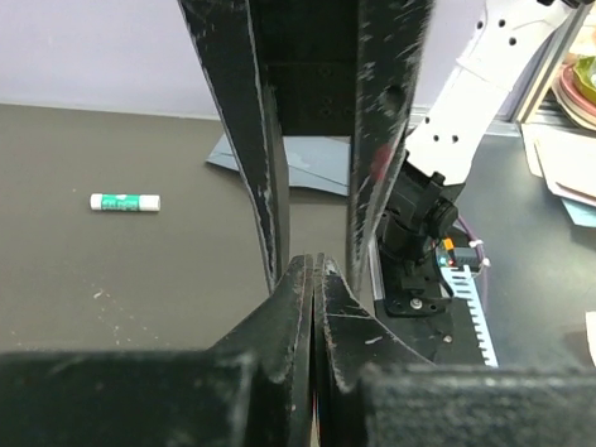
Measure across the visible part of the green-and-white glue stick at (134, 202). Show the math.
True span ~ 8.5 cm
Edge pixels: (90, 201), (159, 203)
Apparent span = sqrt((159 - 90)**2 + (203 - 201)**2) = 69 px
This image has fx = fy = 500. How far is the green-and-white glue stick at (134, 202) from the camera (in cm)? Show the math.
Depth = focal length * true span / apparent span = 500 * 8.5 / 69 = 61.6 cm
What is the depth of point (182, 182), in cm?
67.4
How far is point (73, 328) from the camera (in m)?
0.511
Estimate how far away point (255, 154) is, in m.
0.166
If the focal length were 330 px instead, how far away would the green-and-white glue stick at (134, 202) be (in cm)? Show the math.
Depth = focal length * true span / apparent span = 330 * 8.5 / 69 = 40.7 cm
